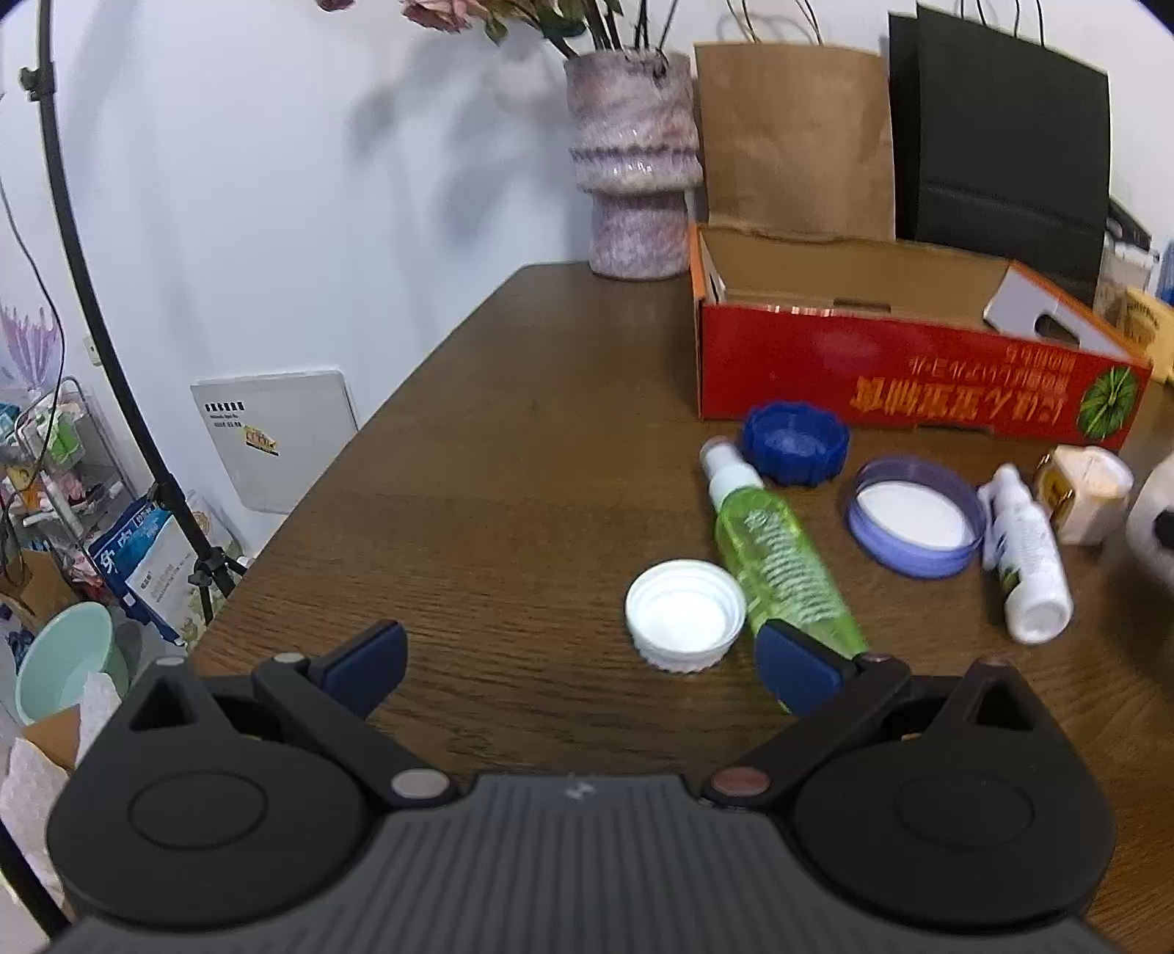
Q1. Tell me how wide the white cap is. No need to be exact.
A1. approximately 0.04 meters

Q2. distance camera the white cap
No need to be exact.
A2. approximately 0.18 meters

